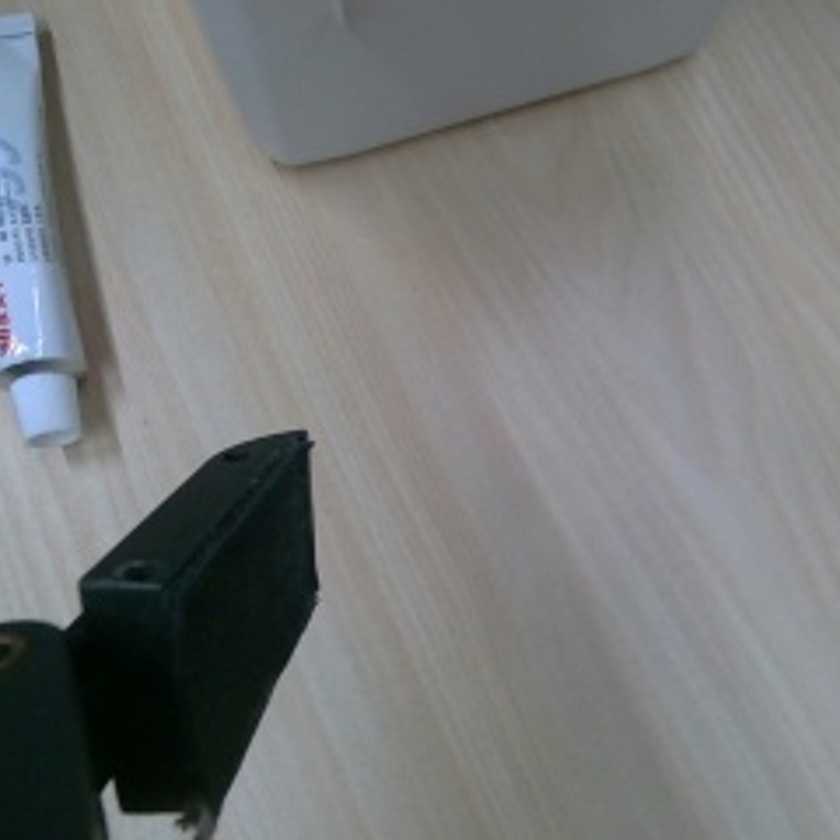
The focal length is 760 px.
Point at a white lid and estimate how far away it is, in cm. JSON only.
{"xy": [43, 393], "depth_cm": 19.4}
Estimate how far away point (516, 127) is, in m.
0.250
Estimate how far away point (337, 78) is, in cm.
19.6
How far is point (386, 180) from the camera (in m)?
0.239
